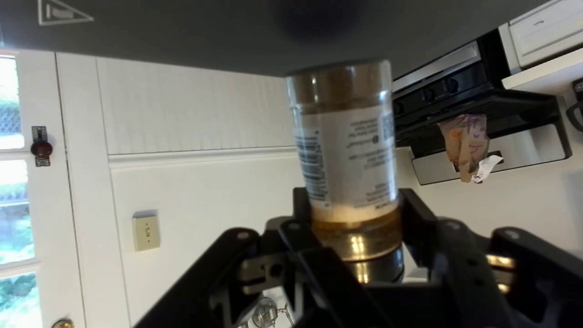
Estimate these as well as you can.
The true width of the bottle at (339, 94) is 3.8 cm.
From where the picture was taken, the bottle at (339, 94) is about 12.0 cm away.
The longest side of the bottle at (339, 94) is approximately 7.5 cm.
